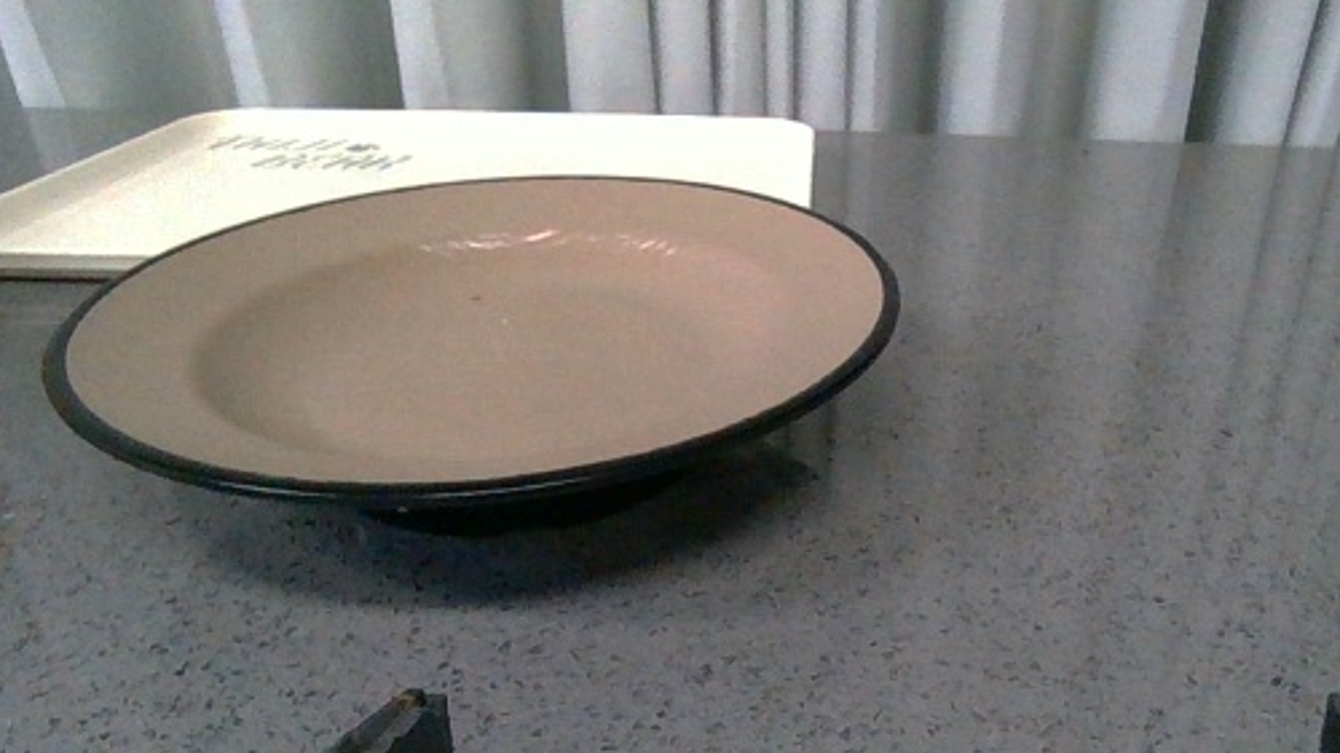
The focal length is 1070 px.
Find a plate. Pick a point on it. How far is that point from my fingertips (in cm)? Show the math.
Where the fingertips would meet: pixel (861, 724), depth ≈ 10.0 cm
Plate: pixel (486, 322), depth ≈ 35.4 cm
Ahead = object depth − fingertip depth = 35.4 − 10.0 = 25.4 cm
Right of the fingertips ≈ -10.5 cm
Down from the fingertips ≈ -7.6 cm
Total distance = √(ahead² + right² + down²) = √(25.4² + (-10.5)² + (-7.6)²) = 28.5 cm
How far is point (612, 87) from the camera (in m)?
0.686
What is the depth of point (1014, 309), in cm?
42.1
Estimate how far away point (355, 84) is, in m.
0.725
